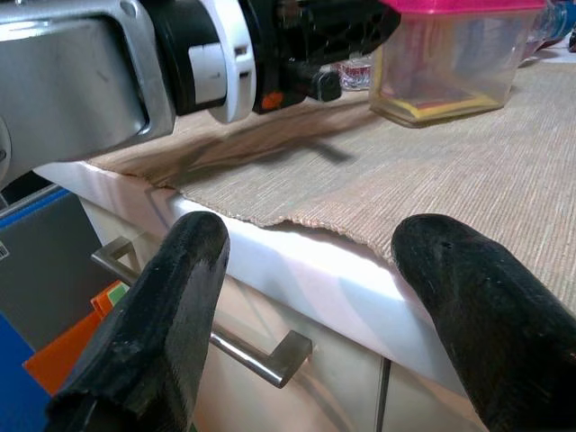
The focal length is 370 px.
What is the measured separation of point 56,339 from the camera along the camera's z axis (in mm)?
432

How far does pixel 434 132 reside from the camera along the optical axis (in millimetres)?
228

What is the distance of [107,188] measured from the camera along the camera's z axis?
0.790ft

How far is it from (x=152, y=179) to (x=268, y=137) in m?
0.08

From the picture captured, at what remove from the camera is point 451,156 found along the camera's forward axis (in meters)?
0.20

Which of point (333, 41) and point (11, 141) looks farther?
point (333, 41)

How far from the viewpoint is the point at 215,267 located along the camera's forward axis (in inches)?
3.59

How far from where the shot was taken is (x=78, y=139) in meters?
0.14

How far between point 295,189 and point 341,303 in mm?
65

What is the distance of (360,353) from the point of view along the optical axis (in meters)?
0.19

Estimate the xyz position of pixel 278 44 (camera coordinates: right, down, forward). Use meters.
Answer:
(-0.006, -0.077, 0.165)

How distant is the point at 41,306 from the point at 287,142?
0.37 metres

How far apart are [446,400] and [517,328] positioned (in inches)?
4.94

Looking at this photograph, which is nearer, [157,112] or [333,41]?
[157,112]

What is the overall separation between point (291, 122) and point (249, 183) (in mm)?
89

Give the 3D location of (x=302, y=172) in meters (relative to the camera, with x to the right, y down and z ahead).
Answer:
(0.007, -0.022, 0.202)

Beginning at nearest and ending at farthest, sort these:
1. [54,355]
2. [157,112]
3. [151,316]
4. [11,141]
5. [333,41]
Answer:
[151,316], [11,141], [157,112], [333,41], [54,355]

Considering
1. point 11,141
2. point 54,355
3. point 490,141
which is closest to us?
point 11,141

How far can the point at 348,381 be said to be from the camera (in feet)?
0.68

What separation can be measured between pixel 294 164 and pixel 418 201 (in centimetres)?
7.6

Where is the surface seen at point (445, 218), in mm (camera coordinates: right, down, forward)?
(40, 2, 93)

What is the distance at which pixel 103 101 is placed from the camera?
136mm

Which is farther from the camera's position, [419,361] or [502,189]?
[502,189]
